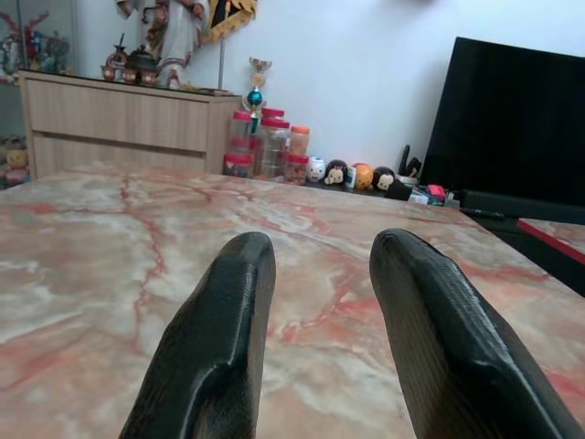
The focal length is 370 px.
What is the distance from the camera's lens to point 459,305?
0.065m

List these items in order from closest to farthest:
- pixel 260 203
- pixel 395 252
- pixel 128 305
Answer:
1. pixel 395 252
2. pixel 128 305
3. pixel 260 203

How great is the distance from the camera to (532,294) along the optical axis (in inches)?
20.28

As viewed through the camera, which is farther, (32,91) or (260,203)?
(32,91)

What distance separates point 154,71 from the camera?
122.4 centimetres

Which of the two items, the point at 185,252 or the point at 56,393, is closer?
the point at 56,393

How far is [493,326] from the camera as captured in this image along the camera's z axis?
0.062 meters

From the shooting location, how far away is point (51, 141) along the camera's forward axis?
1206mm

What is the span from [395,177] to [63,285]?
156.3cm

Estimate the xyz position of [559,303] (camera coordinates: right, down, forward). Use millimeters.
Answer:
(365, 118, 502)

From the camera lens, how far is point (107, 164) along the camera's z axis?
88.7cm

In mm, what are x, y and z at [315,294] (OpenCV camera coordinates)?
(26, 90, 433)

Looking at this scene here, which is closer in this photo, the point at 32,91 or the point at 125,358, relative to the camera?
the point at 125,358

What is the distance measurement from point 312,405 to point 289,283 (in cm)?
18.3

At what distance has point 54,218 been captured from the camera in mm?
536

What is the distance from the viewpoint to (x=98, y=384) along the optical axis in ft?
0.873

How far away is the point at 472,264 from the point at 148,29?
4.503 feet

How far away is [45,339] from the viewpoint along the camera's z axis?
301mm

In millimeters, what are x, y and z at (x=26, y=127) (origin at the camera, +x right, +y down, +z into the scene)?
(-859, -287, 1189)

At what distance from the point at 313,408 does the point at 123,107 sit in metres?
1.155

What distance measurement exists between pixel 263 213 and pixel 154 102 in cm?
69.9

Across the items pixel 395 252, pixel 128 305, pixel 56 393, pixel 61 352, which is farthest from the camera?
pixel 128 305

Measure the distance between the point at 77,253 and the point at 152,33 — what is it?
121.3cm
